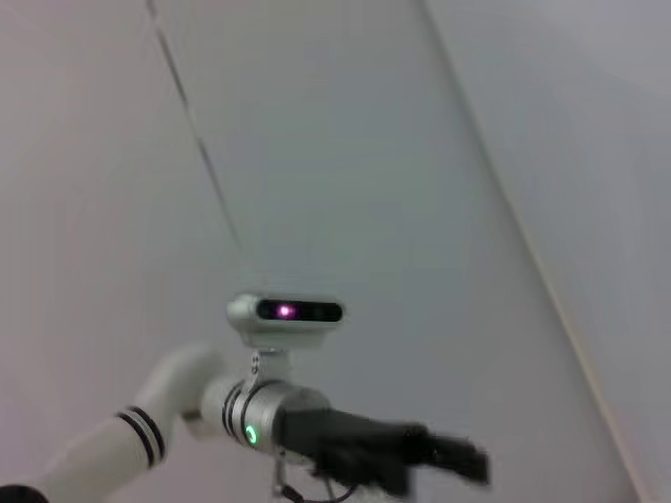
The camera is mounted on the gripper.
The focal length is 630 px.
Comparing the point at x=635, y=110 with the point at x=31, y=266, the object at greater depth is the point at x=31, y=266.
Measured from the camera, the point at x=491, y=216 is 31.2 inches away.
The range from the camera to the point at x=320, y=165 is 31.7 inches.
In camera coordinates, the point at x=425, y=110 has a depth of 31.8 inches.
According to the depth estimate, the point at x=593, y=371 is 29.2 inches from the camera.
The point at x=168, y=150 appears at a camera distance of 31.8 inches.
